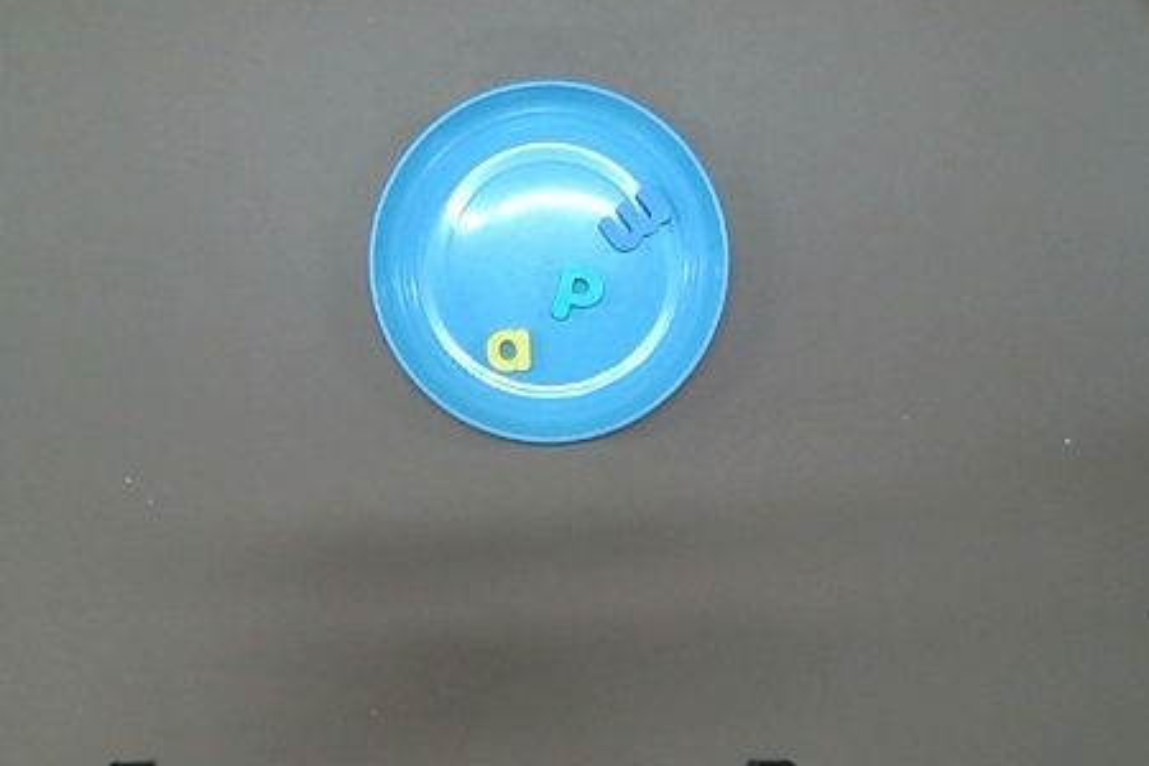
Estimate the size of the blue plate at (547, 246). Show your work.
Real span ≈ 19.9 cm
Edges: (548, 82), (548, 443)
Span in pixels = 443 − 82 = 361 px
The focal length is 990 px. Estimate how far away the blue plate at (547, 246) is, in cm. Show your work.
Distance = focal length × real span ÷ span in pixels = 990 × 19.9 ÷ 361 = 54.6 cm
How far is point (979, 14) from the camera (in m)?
0.548
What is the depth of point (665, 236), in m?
0.557
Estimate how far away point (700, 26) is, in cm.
55.1
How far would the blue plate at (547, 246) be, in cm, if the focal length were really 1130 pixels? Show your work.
Distance = focal length × real span ÷ span in pixels = 1130 × 19.9 ÷ 361 = 62.3 cm
